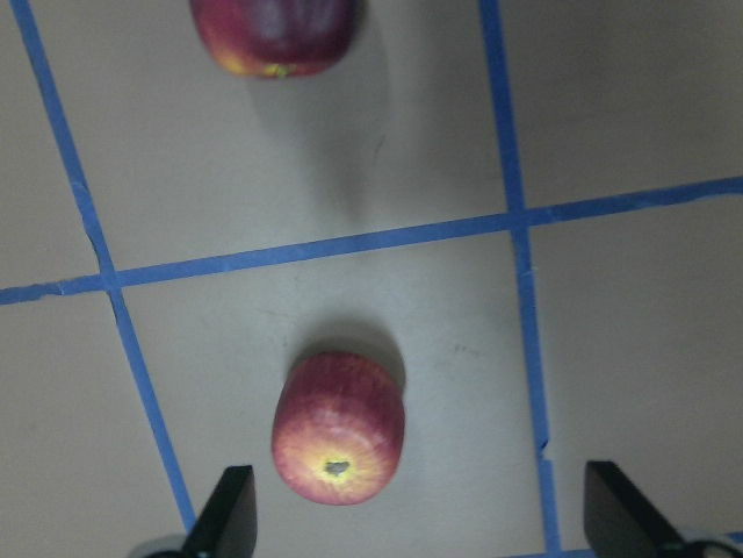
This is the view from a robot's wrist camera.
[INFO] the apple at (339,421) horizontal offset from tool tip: left by 0.031 meters
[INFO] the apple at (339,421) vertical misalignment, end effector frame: down by 0.025 meters
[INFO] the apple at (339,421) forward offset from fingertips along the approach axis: 0.108 meters
